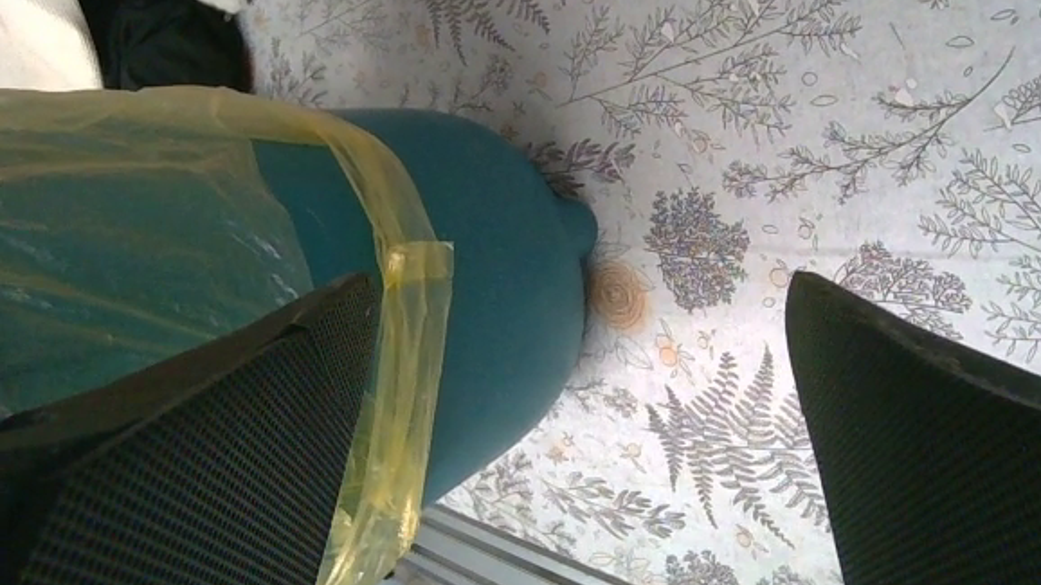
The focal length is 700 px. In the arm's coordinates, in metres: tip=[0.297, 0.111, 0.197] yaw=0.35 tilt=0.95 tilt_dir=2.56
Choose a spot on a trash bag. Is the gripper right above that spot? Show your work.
Trash bag: at (150, 242)
Where the gripper would land: (867, 181)
Offset right in the image: about -0.133 m
Offset up in the image: about -0.004 m
Image right, in the arm's axes = (cos(yaw), sin(yaw)) = (cos(0.35), sin(0.35)) = (0.939, 0.343)
Image up, in the arm's axes = (-sin(yaw), cos(yaw)) = (-0.343, 0.939)
Move = offset right * image right + offset up * image up = -0.133 * (0.939, 0.343) + (-0.004) * (-0.343, 0.939) = (-0.124, -0.049) m
Goal = tip + move = (0.297, 0.111) + (-0.124, -0.049) = (0.173, 0.062) m
Length of the move = sqrt((-0.124)^2 + (-0.049)^2) = 0.133 m
Lined up (within 0.02 m)? 0.133 >= 0.02, so no
